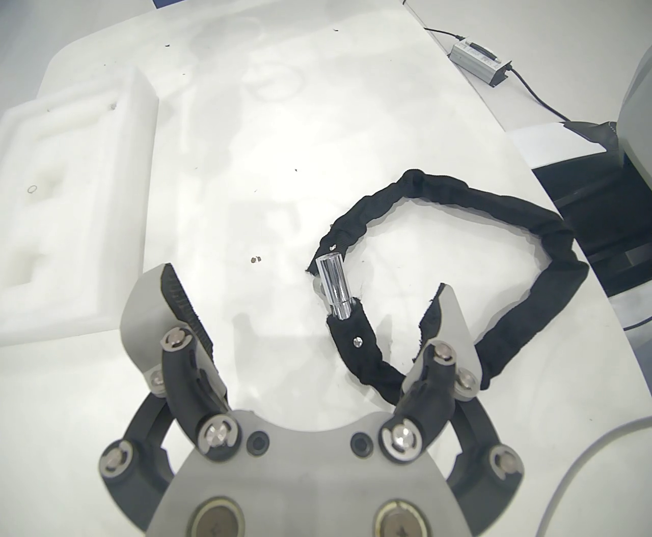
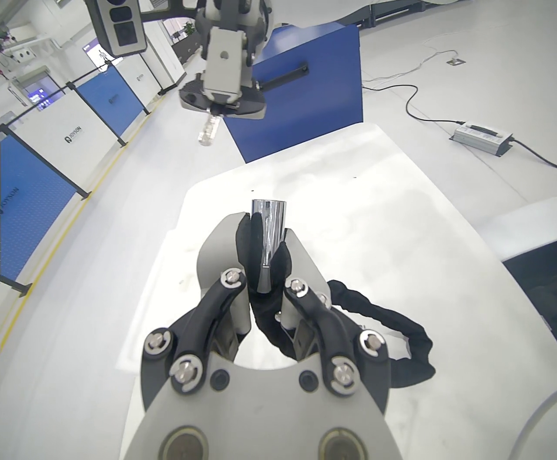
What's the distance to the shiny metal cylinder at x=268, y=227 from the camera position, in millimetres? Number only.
115
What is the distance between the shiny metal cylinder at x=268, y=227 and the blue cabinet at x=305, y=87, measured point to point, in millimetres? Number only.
604
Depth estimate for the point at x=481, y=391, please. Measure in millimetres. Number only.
197
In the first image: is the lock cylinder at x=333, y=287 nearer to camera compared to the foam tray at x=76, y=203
Yes.
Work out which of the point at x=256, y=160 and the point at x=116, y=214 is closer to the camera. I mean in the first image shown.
point at x=116, y=214
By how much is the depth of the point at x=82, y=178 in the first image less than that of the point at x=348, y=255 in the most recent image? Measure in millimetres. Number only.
125
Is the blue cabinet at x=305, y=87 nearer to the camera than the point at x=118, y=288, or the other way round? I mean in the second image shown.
blue cabinet at x=305, y=87
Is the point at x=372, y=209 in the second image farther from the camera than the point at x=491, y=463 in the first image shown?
Yes.
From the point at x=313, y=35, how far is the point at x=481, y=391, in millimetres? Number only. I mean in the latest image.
756
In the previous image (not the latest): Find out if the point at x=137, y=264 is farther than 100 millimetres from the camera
Yes.
